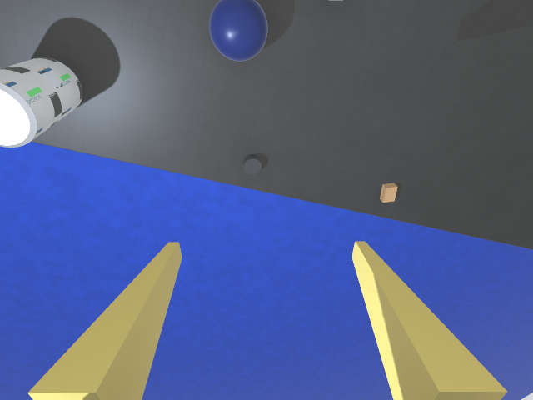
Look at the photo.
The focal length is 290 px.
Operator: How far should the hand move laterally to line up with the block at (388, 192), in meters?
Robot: About 0.221 meters right.
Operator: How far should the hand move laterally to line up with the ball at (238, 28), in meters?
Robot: About 0.029 meters left.
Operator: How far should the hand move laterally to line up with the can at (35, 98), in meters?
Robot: About 0.225 meters left.
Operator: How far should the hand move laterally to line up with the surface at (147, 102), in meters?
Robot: About 0.162 meters left.
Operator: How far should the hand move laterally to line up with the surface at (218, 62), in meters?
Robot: About 0.063 meters left.
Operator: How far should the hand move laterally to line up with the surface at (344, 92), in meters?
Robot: About 0.114 meters right.
